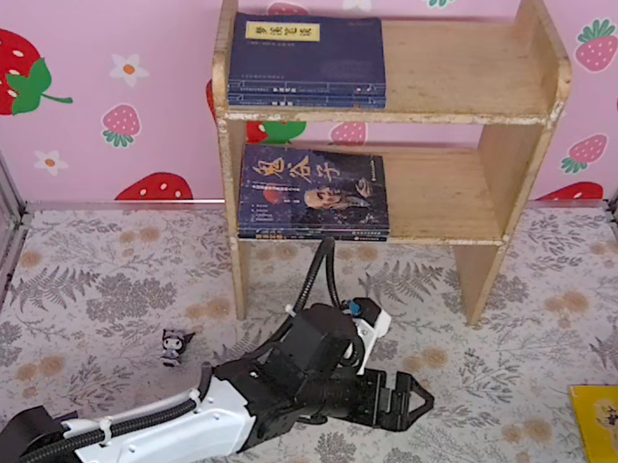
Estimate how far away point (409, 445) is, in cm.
93.5
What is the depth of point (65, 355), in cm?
103.3
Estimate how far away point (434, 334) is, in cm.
105.9
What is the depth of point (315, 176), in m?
0.937
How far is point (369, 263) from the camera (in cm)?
115.7
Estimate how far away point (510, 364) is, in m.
1.019
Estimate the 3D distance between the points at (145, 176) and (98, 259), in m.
0.195
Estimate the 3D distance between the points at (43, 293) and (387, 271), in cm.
60.8
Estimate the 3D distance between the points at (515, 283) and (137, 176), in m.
0.728
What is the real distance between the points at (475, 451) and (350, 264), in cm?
38.9
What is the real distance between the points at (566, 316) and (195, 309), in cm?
63.1
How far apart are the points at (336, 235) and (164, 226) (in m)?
0.449
